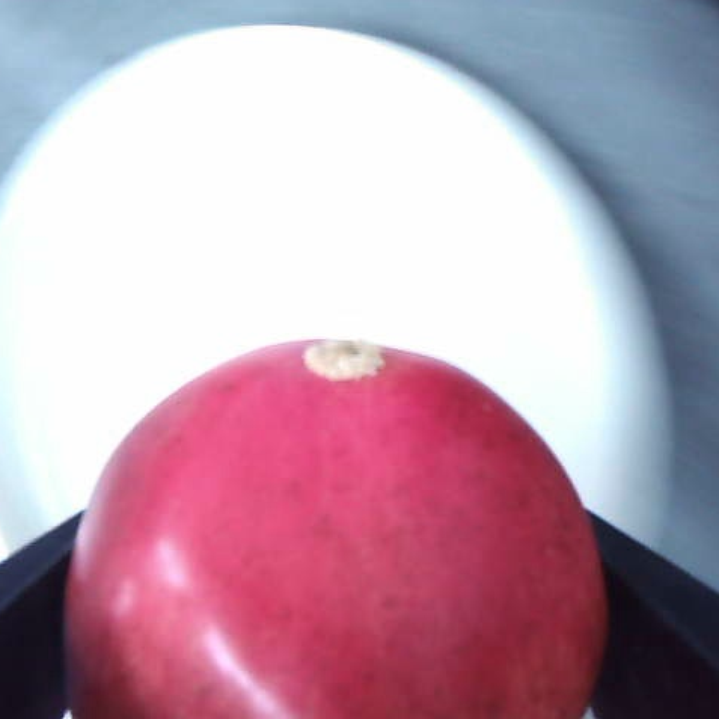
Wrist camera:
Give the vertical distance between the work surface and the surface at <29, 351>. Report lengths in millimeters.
Relative to the work surface, the height of the surface at <29, 351> is 17 millimetres.
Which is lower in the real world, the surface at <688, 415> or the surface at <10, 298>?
Of the surface at <688, 415> and the surface at <10, 298>, the surface at <688, 415> is lower.
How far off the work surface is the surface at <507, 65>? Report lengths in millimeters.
Measured up from the work surface, the surface at <507, 65> is at 0 millimetres.
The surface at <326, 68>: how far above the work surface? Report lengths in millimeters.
Measured up from the work surface, the surface at <326, 68> is at 21 millimetres.
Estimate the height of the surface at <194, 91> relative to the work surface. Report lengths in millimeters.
Relative to the work surface, the height of the surface at <194, 91> is 19 millimetres.
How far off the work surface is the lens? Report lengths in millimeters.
The camera is 196 millimetres above the work surface.
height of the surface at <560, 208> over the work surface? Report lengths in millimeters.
Measured up from the work surface, the surface at <560, 208> is at 19 millimetres.
